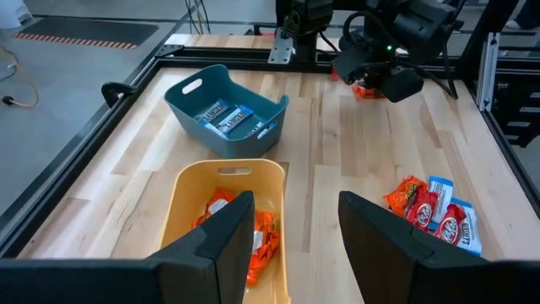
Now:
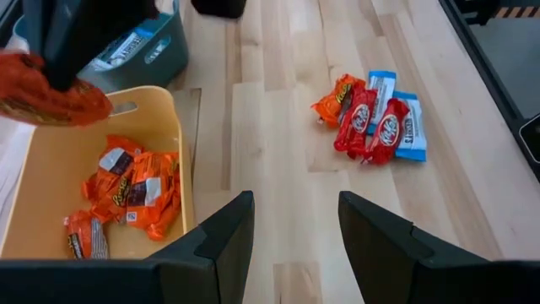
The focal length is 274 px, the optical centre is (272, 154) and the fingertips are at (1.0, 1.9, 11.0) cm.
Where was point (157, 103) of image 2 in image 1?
[268, 173]
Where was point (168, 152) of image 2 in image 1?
[267, 212]
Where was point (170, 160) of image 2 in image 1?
[270, 219]
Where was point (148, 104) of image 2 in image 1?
[259, 172]
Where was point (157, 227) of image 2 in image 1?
[254, 273]
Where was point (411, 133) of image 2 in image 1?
[468, 236]
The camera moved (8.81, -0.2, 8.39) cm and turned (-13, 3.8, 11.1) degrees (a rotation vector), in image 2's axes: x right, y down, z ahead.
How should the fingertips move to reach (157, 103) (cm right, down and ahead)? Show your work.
Match in image 1: (268, 173)
Lens distortion: small
Without the rotation = (268, 173) rotated by (13, -3.8, -11.1) degrees = (247, 113)
Shift in x = 247 - 157 = 90 px
Pixels from centre = 247 - 272 = -25 px
Depth = (focal length · move right - pixels from centre · move ahead) / shift = (274 · 8.81 - (-25) · 8.39) / 90 = (2413.94 - (-209.75)) / 90 = 2623.69 / 90 = 29.2 cm
Right of the camera = (x - centre x) · depth / focal length = (157 - 272) · 29.2 / 274 = -12.3 cm
Down from the camera = (y - centre y) · depth / focal length = (103 - 154) · 29.2 / 274 = -5.4 cm
Offset = (right, down, depth) - fingertips = (-12.3, -5.4, 29.2) - (1.0, 1.9, 11.0) = (-13.3, -7.3, 18.2) cm
Between the fingers? no
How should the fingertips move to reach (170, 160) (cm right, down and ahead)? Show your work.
Match in image 1: (270, 219)
Lens distortion: small
Without the rotation = (270, 219) rotated by (13, -3.8, -11.1) degrees = (258, 157)
Shift in x = 258 - 170 = 88 px
Pixels from centre = 258 - 272 = -14 px
Depth = (focal length · move right - pixels from centre · move ahead) / shift = (274 · 8.81 - (-14) · 8.39) / 88 = (2413.94 - (-117.46)) / 88 = 2531.4 / 88 = 28.8 cm
Right of the camera = (x - centre x) · depth / focal length = (170 - 272) · 28.8 / 274 = -10.7 cm
Down from the camera = (y - centre y) · depth / focal length = (160 - 154) · 28.8 / 274 = 0.6 cm
Offset = (right, down, depth) - fingertips = (-10.7, 0.6, 28.8) - (1.0, 1.9, 11.0) = (-11.7, -1.3, 17.8) cm
Between the fingers? no
